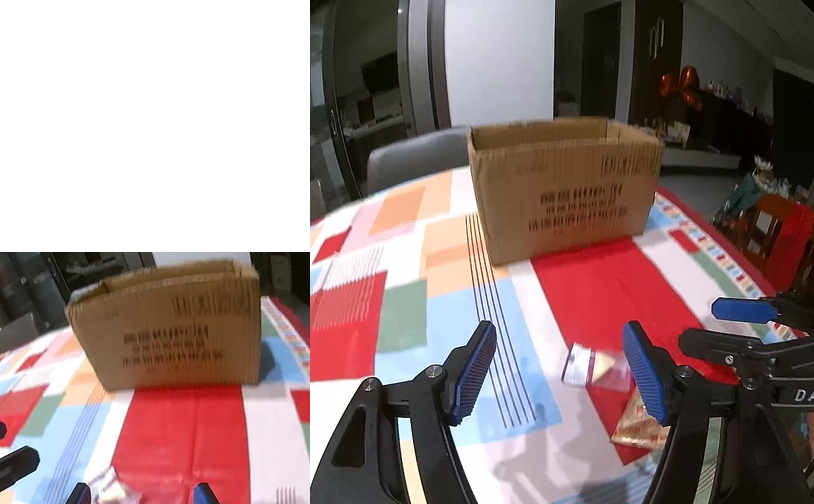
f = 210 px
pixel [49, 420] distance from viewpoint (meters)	0.325
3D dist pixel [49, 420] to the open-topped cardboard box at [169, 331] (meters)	0.246
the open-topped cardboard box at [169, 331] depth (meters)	0.244
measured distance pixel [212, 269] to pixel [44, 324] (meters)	1.881
